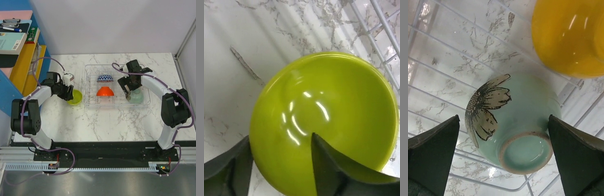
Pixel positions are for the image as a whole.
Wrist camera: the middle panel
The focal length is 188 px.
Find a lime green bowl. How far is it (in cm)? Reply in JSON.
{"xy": [334, 114], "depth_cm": 17.0}
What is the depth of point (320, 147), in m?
0.112
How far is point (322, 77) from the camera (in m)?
0.152
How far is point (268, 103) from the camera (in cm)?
13.5
